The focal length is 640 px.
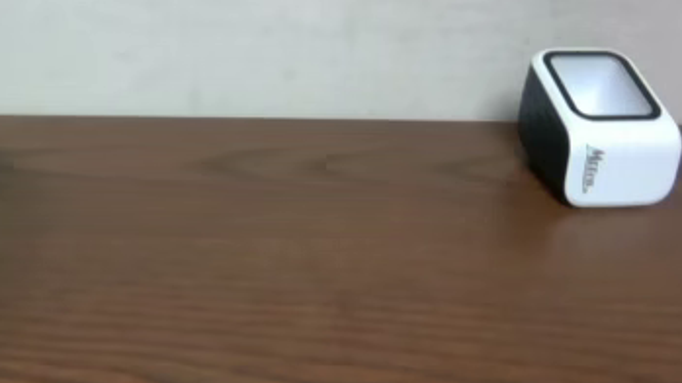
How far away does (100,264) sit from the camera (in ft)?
1.262

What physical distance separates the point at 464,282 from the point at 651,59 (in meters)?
0.355

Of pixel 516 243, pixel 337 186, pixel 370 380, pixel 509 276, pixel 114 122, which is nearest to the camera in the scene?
pixel 370 380

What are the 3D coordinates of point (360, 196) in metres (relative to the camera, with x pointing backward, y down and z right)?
(-0.484, 0.004, 0.013)

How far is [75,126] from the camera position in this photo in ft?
1.821

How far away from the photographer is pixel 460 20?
22.87 inches

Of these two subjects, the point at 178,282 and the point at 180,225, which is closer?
the point at 178,282

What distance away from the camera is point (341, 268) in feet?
1.323

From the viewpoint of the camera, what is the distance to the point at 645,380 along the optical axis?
1.128 feet

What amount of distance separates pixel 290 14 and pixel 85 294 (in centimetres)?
30.8

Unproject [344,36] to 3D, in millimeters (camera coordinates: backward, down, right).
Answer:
(-572, -137, 1)

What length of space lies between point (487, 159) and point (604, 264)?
0.154 metres

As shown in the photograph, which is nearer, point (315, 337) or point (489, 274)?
point (315, 337)

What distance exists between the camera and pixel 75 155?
1.663 feet

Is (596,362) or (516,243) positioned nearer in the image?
(596,362)

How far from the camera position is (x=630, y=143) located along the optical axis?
1.560ft

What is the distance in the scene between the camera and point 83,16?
1.733 ft

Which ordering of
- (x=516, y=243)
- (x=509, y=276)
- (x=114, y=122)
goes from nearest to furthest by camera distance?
1. (x=509, y=276)
2. (x=516, y=243)
3. (x=114, y=122)

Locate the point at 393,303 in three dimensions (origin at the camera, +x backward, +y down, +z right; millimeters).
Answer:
(-379, 67, 30)

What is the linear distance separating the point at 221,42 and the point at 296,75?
7.3cm

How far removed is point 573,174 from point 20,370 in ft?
1.267

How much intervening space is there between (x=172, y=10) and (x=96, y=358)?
0.329m

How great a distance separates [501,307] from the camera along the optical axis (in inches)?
15.13
